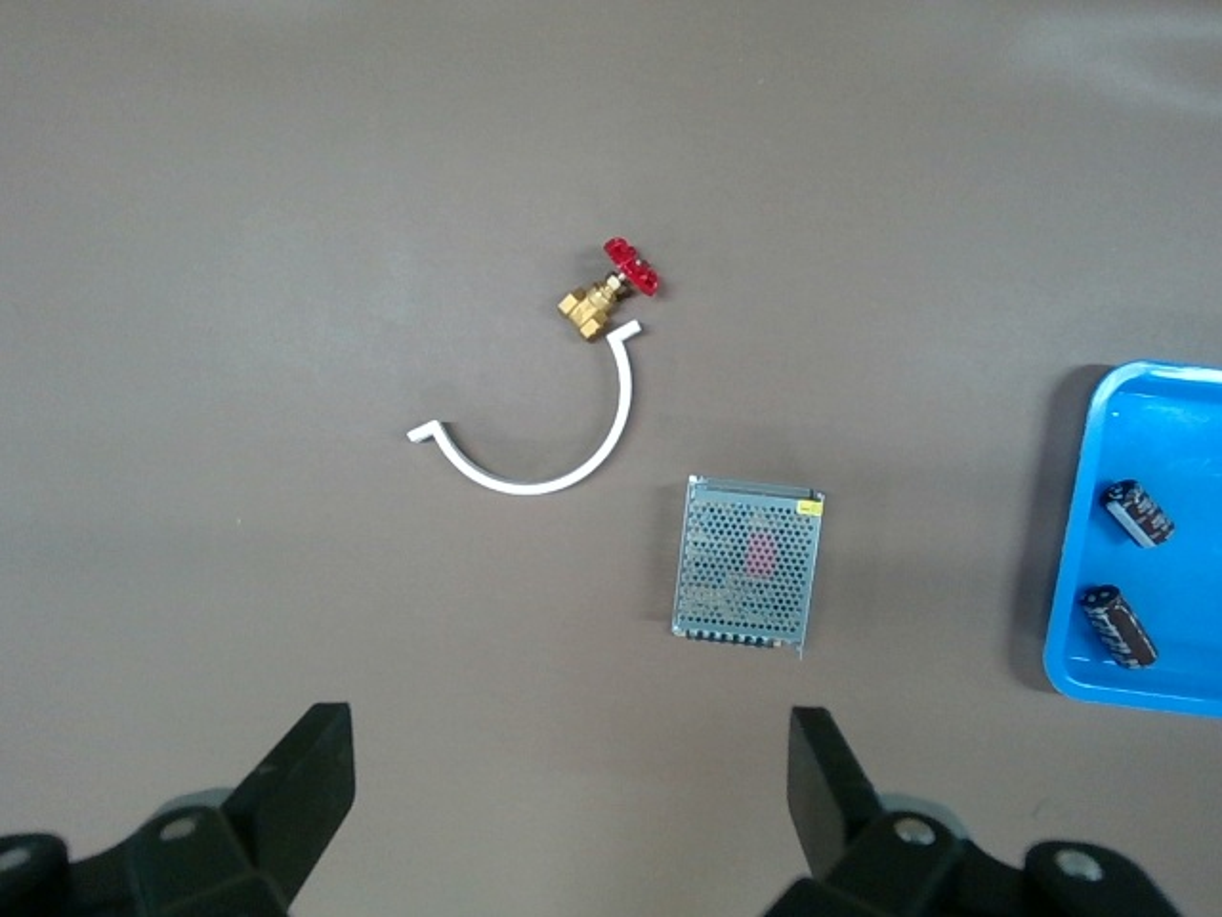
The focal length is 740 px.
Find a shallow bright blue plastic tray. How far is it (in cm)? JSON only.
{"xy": [1156, 411], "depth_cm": 57.0}
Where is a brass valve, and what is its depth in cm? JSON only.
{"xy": [587, 306], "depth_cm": 55.8}
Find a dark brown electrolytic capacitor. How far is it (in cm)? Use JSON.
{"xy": [1114, 619], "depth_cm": 56.1}
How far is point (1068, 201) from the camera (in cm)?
55.9
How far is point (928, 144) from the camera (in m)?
0.558
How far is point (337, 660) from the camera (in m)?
0.619
